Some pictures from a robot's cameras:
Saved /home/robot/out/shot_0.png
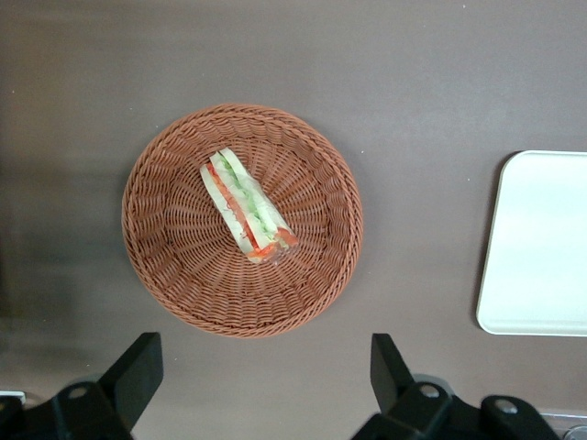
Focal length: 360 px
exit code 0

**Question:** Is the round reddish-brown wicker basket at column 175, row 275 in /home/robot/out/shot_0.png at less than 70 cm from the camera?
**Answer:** yes

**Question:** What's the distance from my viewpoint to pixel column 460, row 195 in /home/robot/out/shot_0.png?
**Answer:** 47.9 cm

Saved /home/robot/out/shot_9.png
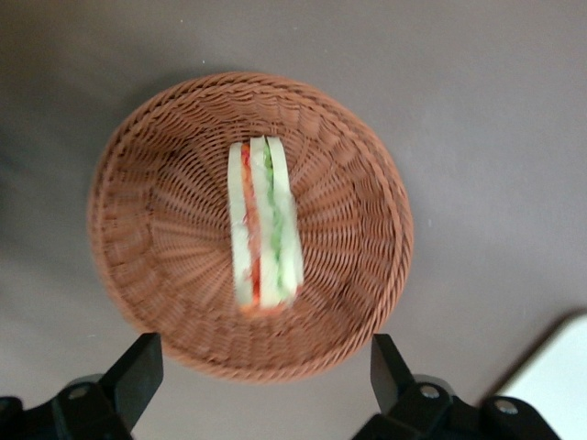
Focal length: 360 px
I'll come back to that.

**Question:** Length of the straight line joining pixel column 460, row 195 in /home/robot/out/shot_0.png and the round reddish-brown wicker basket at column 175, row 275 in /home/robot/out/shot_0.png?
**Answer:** 39.9 cm

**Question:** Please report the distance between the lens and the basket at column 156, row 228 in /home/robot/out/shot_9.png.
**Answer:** 36.3 cm

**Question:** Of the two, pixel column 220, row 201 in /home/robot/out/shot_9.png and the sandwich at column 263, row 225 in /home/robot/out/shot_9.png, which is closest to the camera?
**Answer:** the sandwich at column 263, row 225 in /home/robot/out/shot_9.png

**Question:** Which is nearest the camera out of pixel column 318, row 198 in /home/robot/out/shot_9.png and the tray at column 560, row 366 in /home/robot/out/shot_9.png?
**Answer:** pixel column 318, row 198 in /home/robot/out/shot_9.png

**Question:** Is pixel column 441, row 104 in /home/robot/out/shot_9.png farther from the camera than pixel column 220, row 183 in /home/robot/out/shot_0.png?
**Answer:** no

